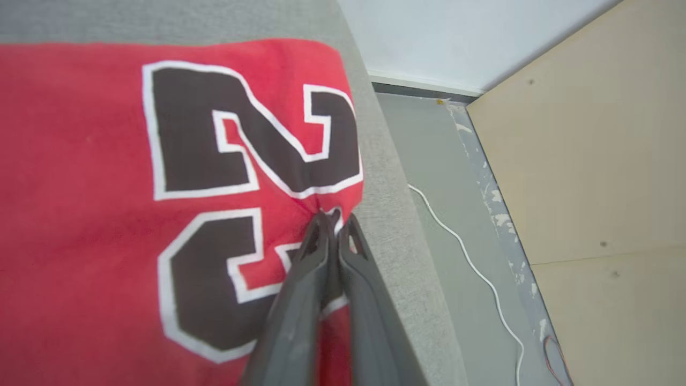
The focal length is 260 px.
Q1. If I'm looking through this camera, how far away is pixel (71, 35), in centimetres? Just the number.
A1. 10.9

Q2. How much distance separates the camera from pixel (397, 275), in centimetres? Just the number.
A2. 16.9

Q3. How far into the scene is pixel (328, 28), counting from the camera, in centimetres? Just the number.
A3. 20.0

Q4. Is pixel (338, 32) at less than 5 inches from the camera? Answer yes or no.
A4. No.

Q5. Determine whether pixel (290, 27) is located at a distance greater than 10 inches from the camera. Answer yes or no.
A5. No.

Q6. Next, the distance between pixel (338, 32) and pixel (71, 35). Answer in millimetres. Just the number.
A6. 164

